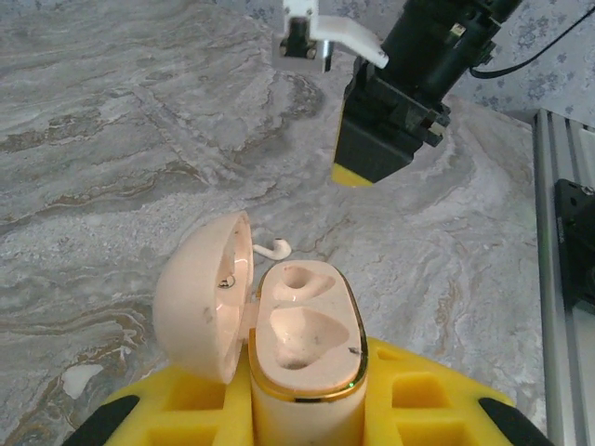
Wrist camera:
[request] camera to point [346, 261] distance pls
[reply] approx. 12.5 in
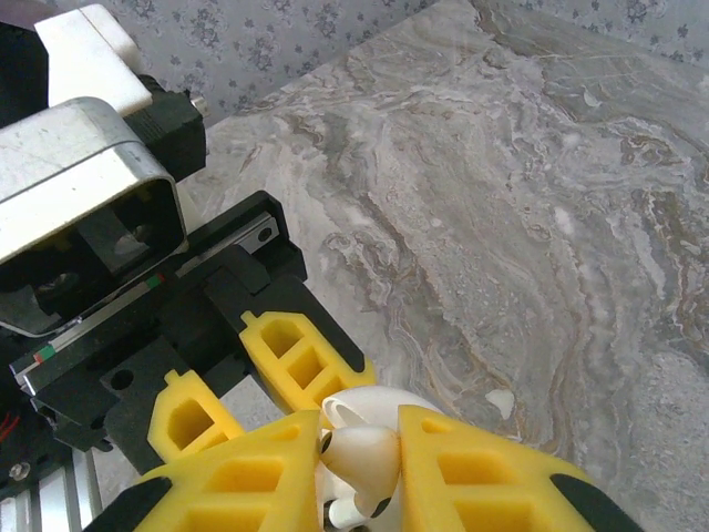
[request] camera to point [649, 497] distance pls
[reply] approx. 10.2 in
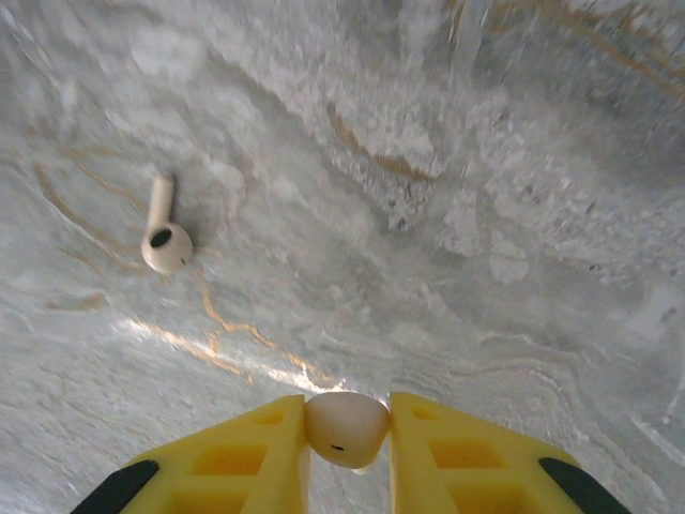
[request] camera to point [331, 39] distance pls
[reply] approx. 4.9 in
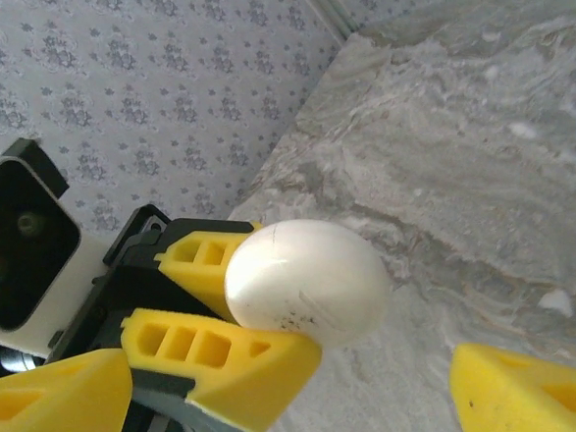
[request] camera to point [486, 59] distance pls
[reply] approx. 18.3 in
